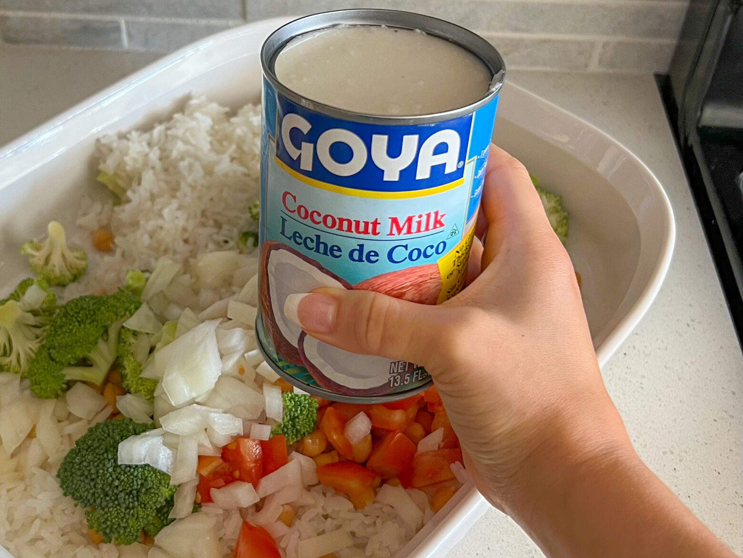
Q1. Depth reading at the broccoli floret at x=115, y=484 in inches? Spell it out.
A1. Eighteen inches.

Q2. what is distance of the chopped onion at x=188, y=364 to the camera
I need it in inches. Spell it out.
A2. Nineteen inches.

Q3. Measure the point at x=94, y=381 to the chopped onion at x=188, y=364, straight line. I need it in inches. Spell it out.
A3. Two inches.

Q4. Compute the depth of the can of coconut milk in camera coordinates. I need it in inches. Spell it out.
A4. Fifteen inches.

Q5. Would you say the point at x=189, y=272 is behind the point at x=212, y=425, depth-wise, from the camera's view? (yes/no)
A5. Yes.

Q6. How far would I have to move to get from the broccoli floret at x=115, y=484 to the can of coconut milk at x=366, y=203 in a straight line in inches? Spell it out.
A6. Six inches.

Q7. From this vantage point, how far off is the point at x=647, y=375 in inches? Spell it out.
A7. Twenty-three inches.

